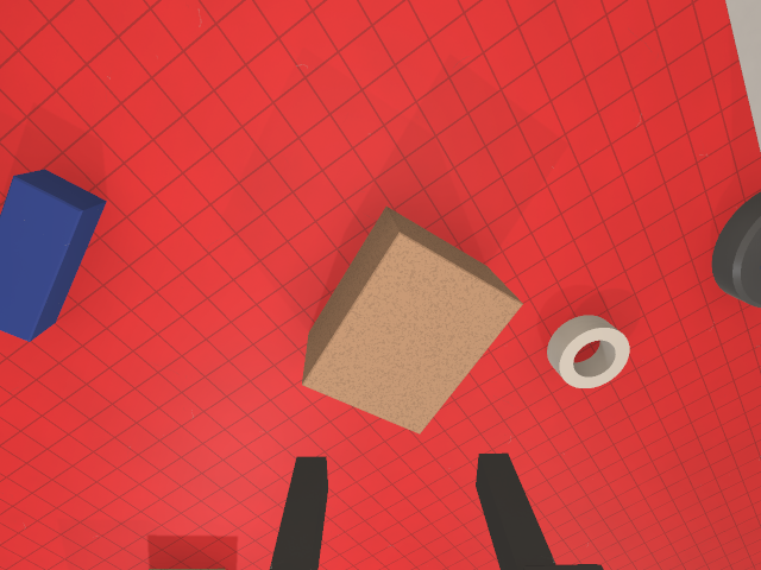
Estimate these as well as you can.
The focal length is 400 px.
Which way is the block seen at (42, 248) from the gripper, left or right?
Left, no doubt.

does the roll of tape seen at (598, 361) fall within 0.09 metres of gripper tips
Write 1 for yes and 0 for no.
0

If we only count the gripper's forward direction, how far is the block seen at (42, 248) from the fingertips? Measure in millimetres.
96 millimetres ahead.

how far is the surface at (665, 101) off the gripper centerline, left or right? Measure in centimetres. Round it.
17 centimetres right, more or less.

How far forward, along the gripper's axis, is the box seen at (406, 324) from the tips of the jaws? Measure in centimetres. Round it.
Around 8 centimetres to go.

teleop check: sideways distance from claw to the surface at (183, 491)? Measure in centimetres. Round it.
17 centimetres left, approximately.

